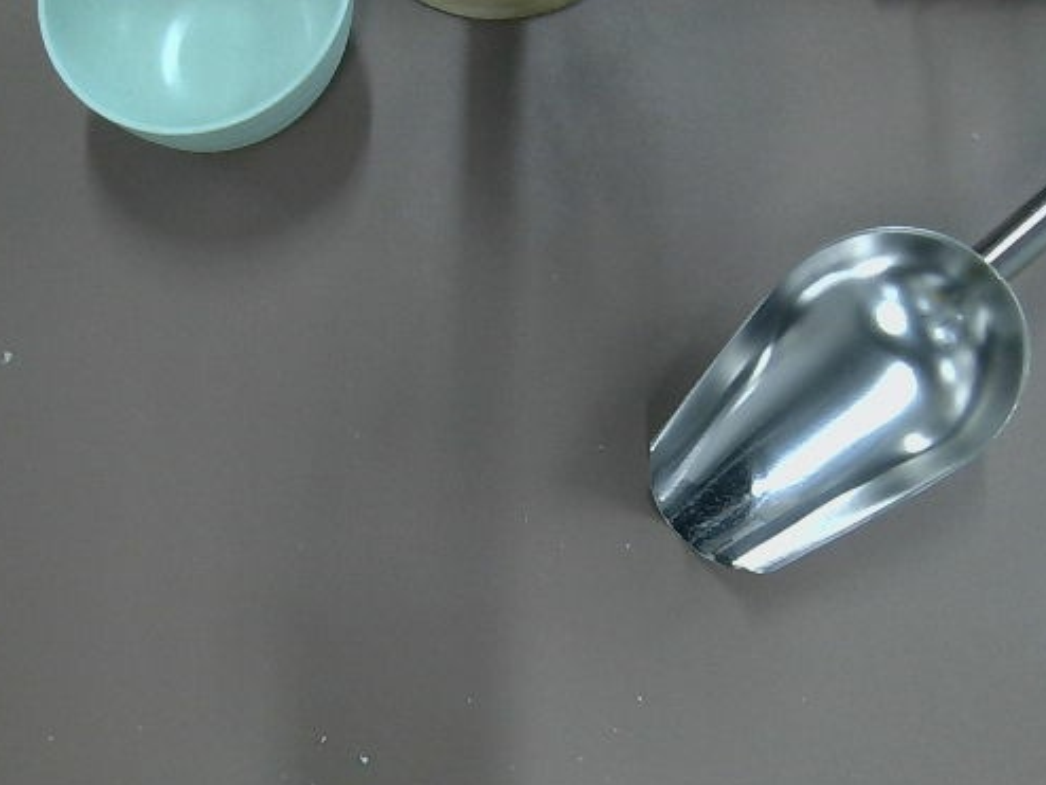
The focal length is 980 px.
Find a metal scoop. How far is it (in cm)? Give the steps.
Position in the image: (867, 379)
Edge pixels: (847, 238), (969, 458)
Apparent size = sqrt((969 - 847)^2 + (458 - 238)^2) = 252 px
Physical size ≈ 9.6 cm
Depth = focal length * physical size / apparent size = 980 * 9.6 / 252 = 37.3 cm
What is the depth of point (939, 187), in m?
0.41
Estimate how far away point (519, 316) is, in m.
0.43
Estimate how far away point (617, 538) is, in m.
0.41
